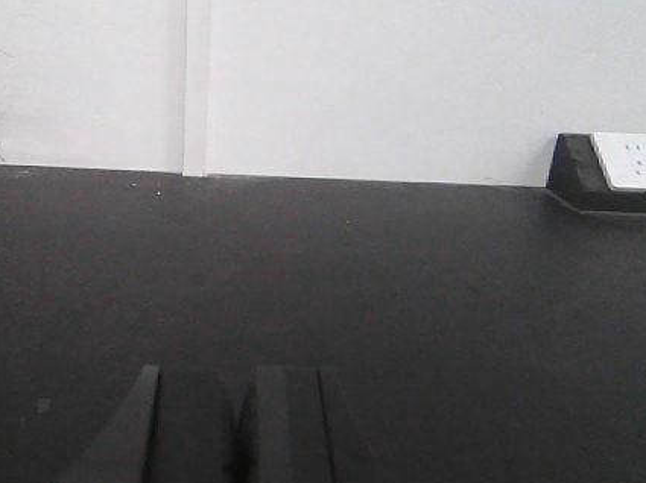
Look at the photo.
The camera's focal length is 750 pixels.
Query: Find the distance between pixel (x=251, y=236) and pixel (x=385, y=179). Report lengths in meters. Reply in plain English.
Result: ~0.267 m
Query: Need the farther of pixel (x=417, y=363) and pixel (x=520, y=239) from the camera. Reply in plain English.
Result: It would be pixel (x=520, y=239).
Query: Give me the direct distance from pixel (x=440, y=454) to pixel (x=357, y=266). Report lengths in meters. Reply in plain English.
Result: Looks like 0.263 m.
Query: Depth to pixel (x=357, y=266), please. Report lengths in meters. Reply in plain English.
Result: About 0.660 m.
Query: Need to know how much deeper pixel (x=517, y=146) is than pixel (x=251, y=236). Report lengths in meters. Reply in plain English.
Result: It's 0.224 m deeper.
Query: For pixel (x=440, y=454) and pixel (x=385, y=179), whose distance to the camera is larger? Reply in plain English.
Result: The more distant is pixel (x=385, y=179).
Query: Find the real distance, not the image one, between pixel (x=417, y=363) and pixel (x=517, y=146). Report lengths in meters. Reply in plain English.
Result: Roughly 0.494 m.
